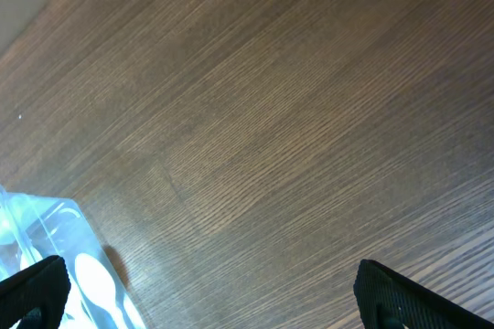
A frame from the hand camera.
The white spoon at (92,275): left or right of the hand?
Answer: left
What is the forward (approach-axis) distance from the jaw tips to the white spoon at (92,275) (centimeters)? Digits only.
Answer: 16.0
